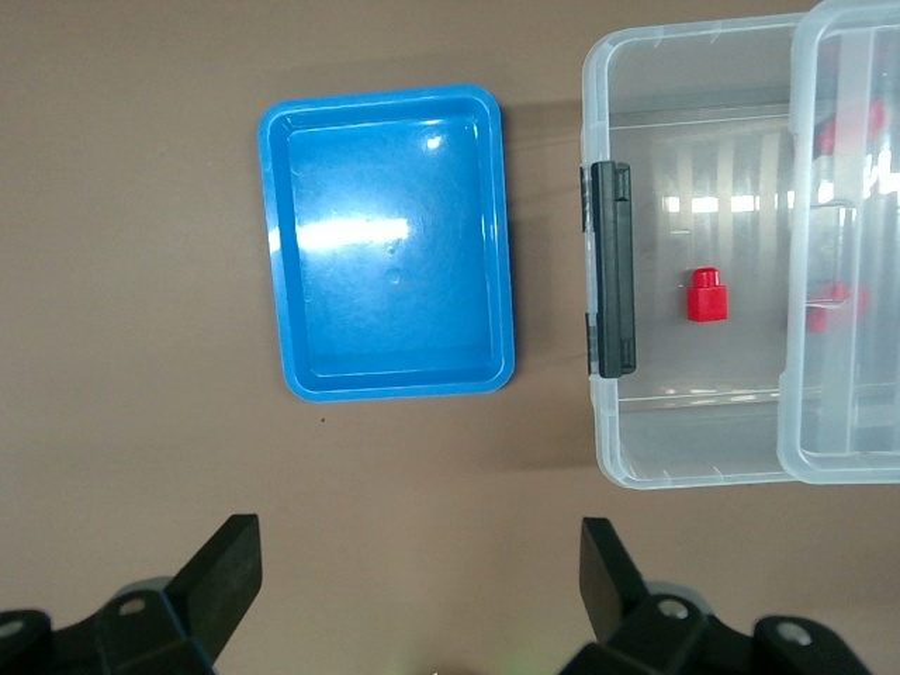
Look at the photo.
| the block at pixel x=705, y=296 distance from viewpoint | 58.4 cm |
